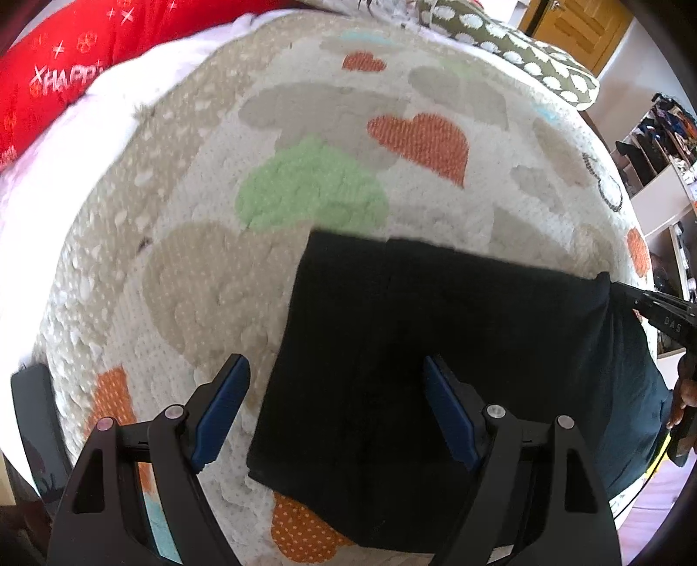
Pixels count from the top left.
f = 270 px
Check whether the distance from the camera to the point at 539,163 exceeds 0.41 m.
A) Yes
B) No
B
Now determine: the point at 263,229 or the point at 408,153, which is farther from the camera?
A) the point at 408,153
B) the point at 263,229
A
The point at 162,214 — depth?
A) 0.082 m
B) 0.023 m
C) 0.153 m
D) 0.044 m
C
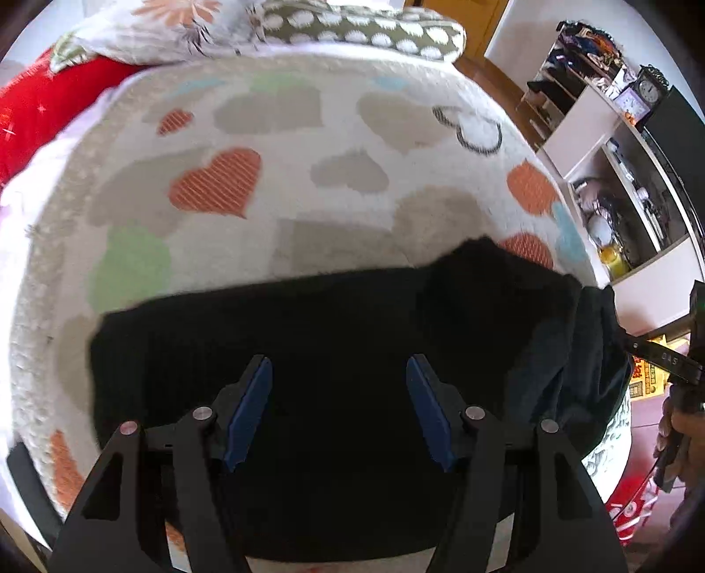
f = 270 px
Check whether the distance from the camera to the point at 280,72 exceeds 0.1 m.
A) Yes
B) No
A
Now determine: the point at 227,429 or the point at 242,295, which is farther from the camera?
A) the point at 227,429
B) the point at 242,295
B
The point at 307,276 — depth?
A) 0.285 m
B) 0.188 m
B
